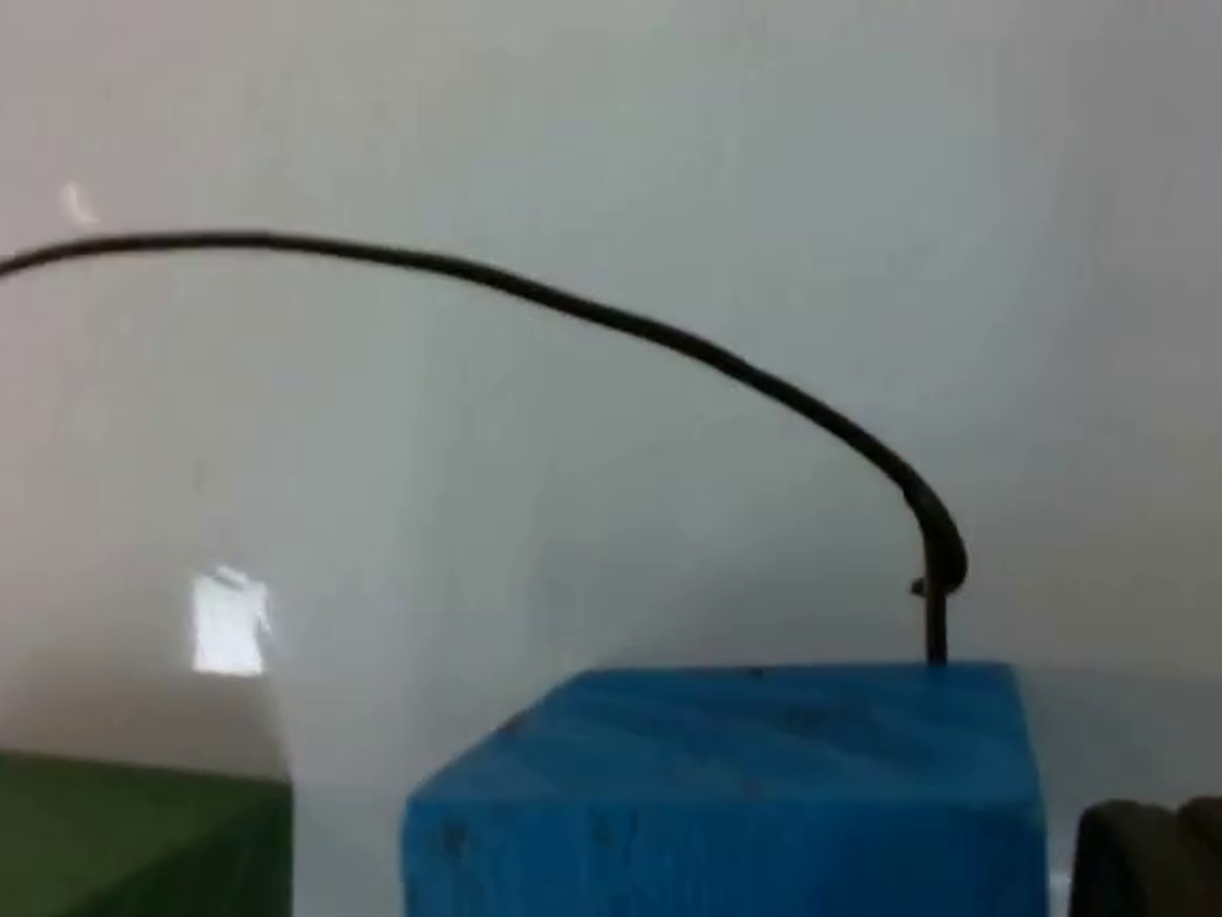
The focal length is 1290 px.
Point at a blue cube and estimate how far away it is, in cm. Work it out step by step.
Position in the image: (728, 837)
Endpoints: (404, 841), (1044, 841)
Size in the image = 1044 - 404 = 640 px
Physical size ≈ 4.9 cm
Distance = focal length × physical size / size in the image = 1290 × 4.9 / 640 = 9.9 cm
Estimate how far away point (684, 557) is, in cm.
14.8
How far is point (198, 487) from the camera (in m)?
0.161
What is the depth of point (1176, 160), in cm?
13.4
